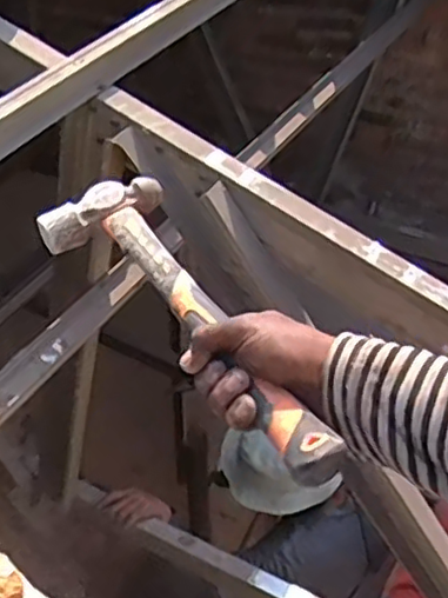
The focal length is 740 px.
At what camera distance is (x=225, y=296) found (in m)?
0.96

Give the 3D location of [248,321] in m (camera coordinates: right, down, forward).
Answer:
(0.017, 0.016, 0.512)

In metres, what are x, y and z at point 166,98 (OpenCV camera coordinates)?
(-0.172, -0.592, 2.179)

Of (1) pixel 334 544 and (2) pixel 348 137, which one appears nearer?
(1) pixel 334 544

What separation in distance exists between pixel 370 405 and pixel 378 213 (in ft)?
6.42

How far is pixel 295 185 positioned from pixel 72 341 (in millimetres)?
1424

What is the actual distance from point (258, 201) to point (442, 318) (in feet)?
0.83

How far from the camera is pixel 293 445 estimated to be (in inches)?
18.54

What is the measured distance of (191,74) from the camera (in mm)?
2153

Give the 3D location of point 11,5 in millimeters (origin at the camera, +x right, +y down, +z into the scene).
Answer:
(-781, -1075, 2678)

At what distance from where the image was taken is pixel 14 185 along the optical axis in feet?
8.34

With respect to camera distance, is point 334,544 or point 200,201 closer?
point 200,201

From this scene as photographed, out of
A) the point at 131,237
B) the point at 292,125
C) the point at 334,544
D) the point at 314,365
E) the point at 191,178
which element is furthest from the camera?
the point at 334,544

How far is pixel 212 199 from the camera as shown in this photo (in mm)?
898

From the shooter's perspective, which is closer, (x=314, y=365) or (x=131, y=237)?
(x=314, y=365)

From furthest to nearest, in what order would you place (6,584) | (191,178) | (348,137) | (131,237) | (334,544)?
(348,137) → (334,544) → (191,178) → (131,237) → (6,584)

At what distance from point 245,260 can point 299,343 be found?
1.411 feet

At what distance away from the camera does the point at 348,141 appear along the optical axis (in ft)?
7.60

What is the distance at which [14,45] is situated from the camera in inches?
36.73

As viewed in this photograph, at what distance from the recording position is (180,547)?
1.51 meters

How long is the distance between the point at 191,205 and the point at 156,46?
266 millimetres

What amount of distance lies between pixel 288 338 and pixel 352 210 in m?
1.94

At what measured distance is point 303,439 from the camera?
1.550 feet
